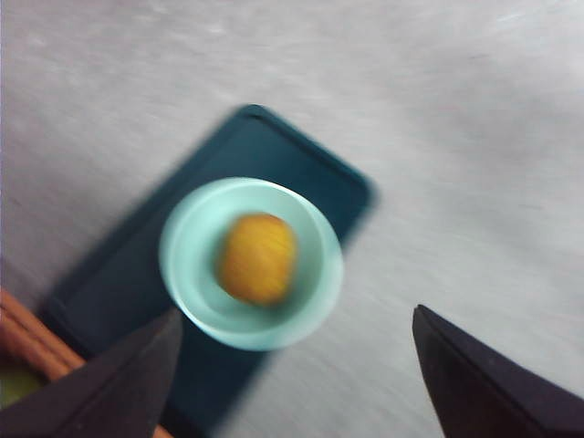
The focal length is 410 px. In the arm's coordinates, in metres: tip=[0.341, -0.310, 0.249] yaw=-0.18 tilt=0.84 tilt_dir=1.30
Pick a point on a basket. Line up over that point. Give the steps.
Basket: at (27, 338)
Spot straight below the gripper: (274, 390)
Gap right in the image ~ -0.151 m
Gap up in the image ~ 0.022 m
Image right, in the arm's axes = (cos(yaw), sin(yaw)) = (cos(-0.18), sin(-0.18)) = (0.984, -0.179)
Image up, in the arm's axes = (-sin(yaw), cos(yaw)) = (0.179, 0.984)
Move = gap right * image right + gap up * image up = -0.151 * (0.984, -0.179) + 0.022 * (0.179, 0.984) = (-0.145, 0.049) m
Goal = tip + move = (0.341, -0.310) + (-0.145, 0.049) = (0.196, -0.261) m
Distance to move = sqrt((-0.145)**2 + 0.049**2) = 0.153 m
Lined up already (within 0.02 m)? 0.153 >= 0.02, so no
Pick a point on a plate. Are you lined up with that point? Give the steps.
Plate: at (205, 265)
Spot straight below the gripper: (274, 390)
Gap right in the image ~ -0.058 m
Gap up in the image ~ 0.090 m
Image right, in the arm's axes = (cos(yaw), sin(yaw)) = (cos(-0.18), sin(-0.18)) = (0.984, -0.179)
Image up, in the arm's axes = (-sin(yaw), cos(yaw)) = (0.179, 0.984)
Move = gap right * image right + gap up * image up = -0.058 * (0.984, -0.179) + 0.090 * (0.179, 0.984) = (-0.041, 0.099) m
Goal = tip + move = (0.341, -0.310) + (-0.041, 0.099) = (0.300, -0.211) m
Distance to move = sqrt((-0.041)**2 + 0.099**2) = 0.107 m
Lined up (within 0.02 m)? 0.107 >= 0.02, so no
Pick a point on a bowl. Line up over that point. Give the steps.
Bowl: at (187, 243)
Spot straight below the gripper: (274, 390)
Gap right in the image ~ -0.070 m
Gap up in the image ~ 0.098 m
Image right, in the arm's axes = (cos(yaw), sin(yaw)) = (cos(-0.18), sin(-0.18)) = (0.984, -0.179)
Image up, in the arm's axes = (-sin(yaw), cos(yaw)) = (0.179, 0.984)
Move = gap right * image right + gap up * image up = -0.070 * (0.984, -0.179) + 0.098 * (0.179, 0.984) = (-0.051, 0.109) m
Goal = tip + move = (0.341, -0.310) + (-0.051, 0.109) = (0.290, -0.201) m
Distance to move = sqrt((-0.051)**2 + 0.109**2) = 0.120 m
Lined up already (within 0.02 m)? 0.120 >= 0.02, so no
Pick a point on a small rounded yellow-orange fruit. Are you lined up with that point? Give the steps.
Small rounded yellow-orange fruit: at (256, 258)
Spot straight below the gripper: (274, 390)
Gap right in the image ~ -0.017 m
Gap up in the image ~ 0.085 m
Image right, in the arm's axes = (cos(yaw), sin(yaw)) = (cos(-0.18), sin(-0.18)) = (0.984, -0.179)
Image up, in the arm's axes = (-sin(yaw), cos(yaw)) = (0.179, 0.984)
Move = gap right * image right + gap up * image up = -0.017 * (0.984, -0.179) + 0.085 * (0.179, 0.984) = (-0.002, 0.087) m
Goal = tip + move = (0.341, -0.310) + (-0.002, 0.087) = (0.339, -0.223) m
Distance to move = sqrt((-0.002)**2 + 0.087**2) = 0.087 m
Lined up (within 0.02 m)? 0.087 >= 0.02, so no
